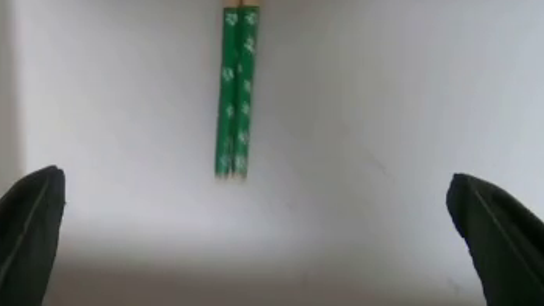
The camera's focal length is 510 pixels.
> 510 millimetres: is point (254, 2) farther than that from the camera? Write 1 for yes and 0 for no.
0
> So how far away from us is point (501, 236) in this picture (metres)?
0.107 metres
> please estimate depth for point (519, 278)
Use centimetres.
10.1 centimetres
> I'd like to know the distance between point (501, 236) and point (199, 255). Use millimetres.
177 millimetres
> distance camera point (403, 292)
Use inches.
10.4 inches
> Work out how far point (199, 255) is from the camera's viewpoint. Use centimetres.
25.9 centimetres
